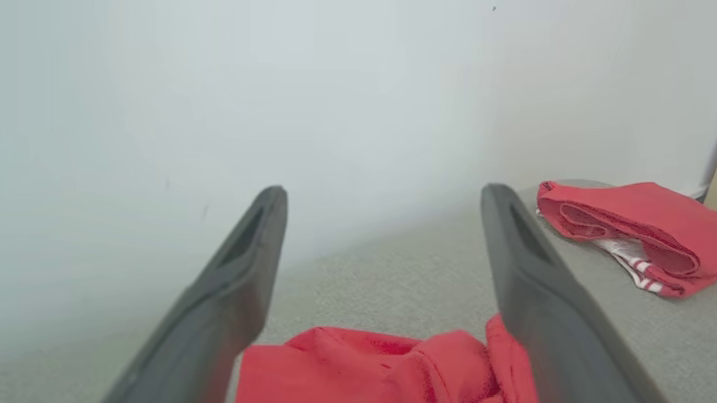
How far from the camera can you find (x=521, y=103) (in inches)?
28.93

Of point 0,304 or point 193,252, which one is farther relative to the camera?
point 193,252

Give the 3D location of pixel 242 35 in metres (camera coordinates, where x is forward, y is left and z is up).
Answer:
(0.467, 0.112, 0.163)

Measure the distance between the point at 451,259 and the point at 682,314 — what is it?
203mm

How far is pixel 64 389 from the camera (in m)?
0.271

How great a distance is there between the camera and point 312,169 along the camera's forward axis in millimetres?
578

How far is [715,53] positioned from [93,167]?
1210mm

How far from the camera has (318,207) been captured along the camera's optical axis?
1.994 feet

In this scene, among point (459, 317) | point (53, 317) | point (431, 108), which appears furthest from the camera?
point (431, 108)

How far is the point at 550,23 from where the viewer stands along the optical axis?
695 millimetres

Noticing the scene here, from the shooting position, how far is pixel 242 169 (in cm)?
52.9

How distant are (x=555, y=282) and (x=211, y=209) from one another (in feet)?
1.604

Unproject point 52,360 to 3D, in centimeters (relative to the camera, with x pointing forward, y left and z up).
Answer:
(29.3, 18.3, -9.6)

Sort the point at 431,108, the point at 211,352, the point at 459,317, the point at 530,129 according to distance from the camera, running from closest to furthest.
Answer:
the point at 211,352 < the point at 459,317 < the point at 431,108 < the point at 530,129

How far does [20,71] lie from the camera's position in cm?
38.5

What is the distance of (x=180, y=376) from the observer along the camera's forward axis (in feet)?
0.225

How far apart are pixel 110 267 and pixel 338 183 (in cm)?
26.9

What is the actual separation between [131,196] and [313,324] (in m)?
0.253

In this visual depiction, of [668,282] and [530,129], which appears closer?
[668,282]

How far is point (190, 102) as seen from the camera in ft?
1.536

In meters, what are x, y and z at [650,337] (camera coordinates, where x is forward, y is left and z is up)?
(0.368, -0.230, -0.108)

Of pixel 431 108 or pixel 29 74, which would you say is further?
pixel 431 108

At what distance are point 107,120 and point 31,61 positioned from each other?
7.3 cm
